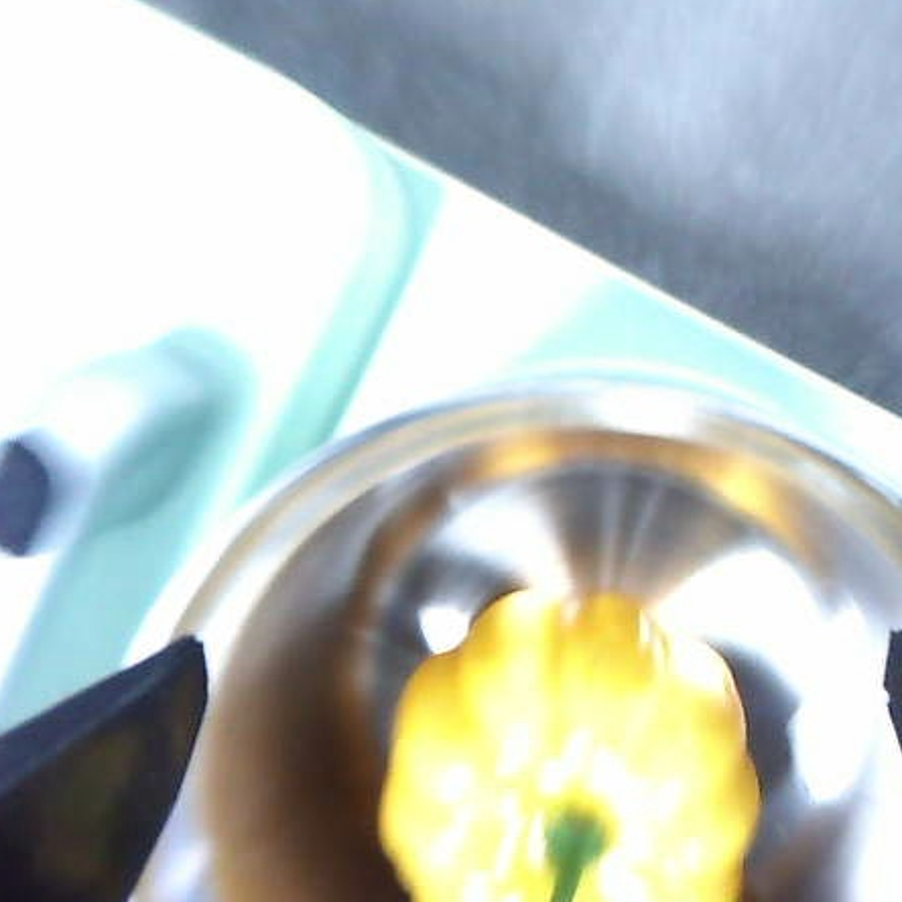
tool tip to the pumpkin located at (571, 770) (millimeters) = 59
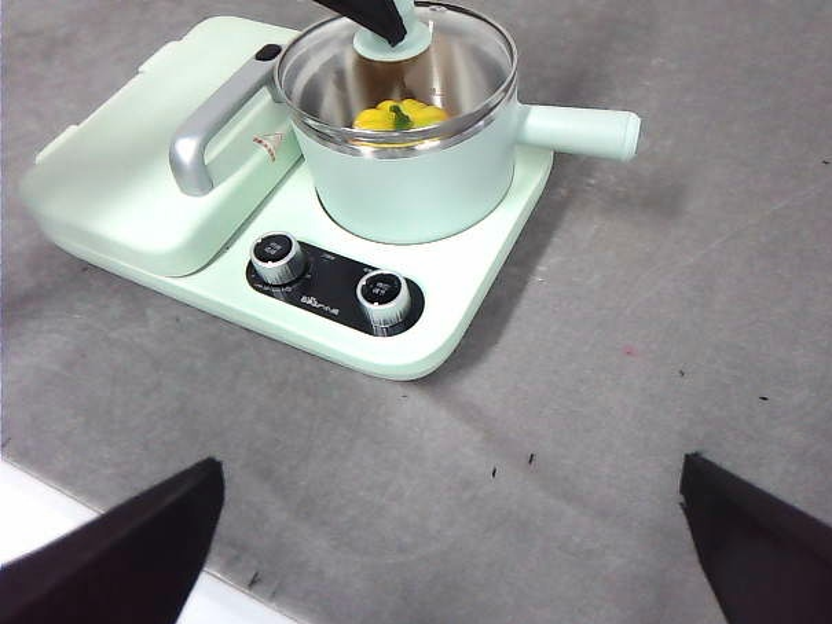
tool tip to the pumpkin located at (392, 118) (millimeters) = 367
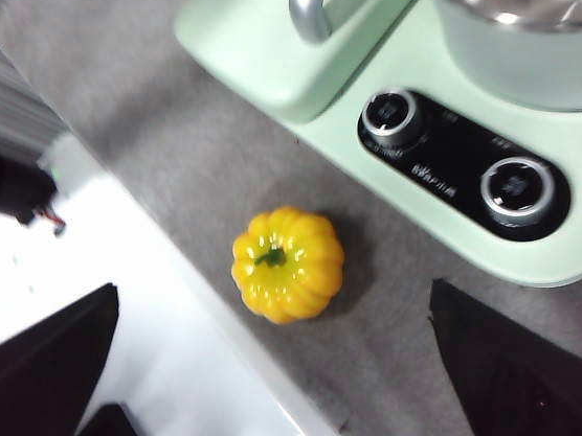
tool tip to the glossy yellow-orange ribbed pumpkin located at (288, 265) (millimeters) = 197
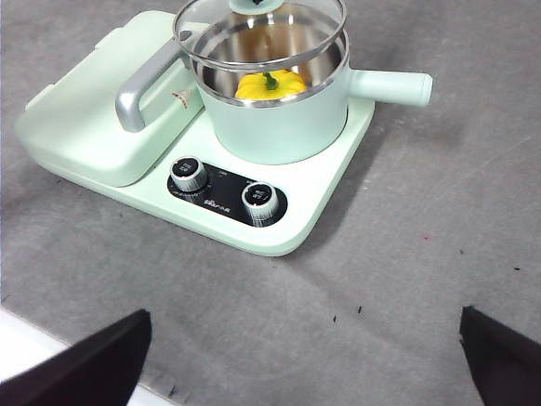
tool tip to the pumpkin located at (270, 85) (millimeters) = 326
